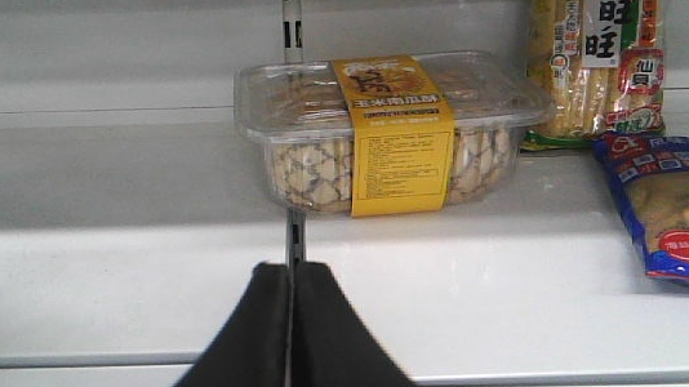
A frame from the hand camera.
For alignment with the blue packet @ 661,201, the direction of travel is right.
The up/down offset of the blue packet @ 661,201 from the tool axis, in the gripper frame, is 127 millimeters down.
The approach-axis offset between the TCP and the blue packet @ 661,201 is 308 millimeters.
